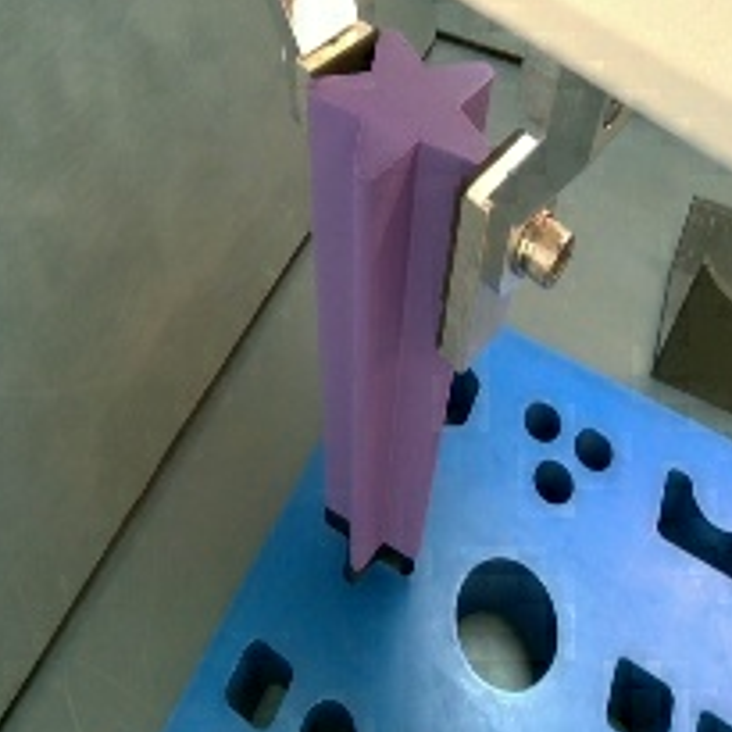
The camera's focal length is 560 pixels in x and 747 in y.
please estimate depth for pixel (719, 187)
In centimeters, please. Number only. 45.8
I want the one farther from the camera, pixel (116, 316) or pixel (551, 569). pixel (116, 316)
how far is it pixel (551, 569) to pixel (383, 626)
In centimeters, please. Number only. 7.9
